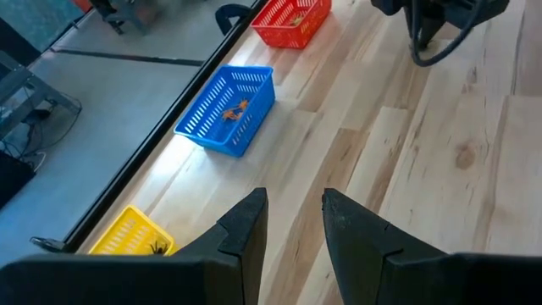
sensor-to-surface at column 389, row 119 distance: 0.368 metres
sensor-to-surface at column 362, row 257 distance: 0.070 metres
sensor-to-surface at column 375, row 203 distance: 0.313 metres
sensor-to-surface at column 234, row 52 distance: 0.605 metres
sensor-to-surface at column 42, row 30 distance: 3.822 metres
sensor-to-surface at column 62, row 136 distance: 2.525 metres
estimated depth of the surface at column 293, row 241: 0.323 metres
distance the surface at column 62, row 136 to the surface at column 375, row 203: 3.041 metres
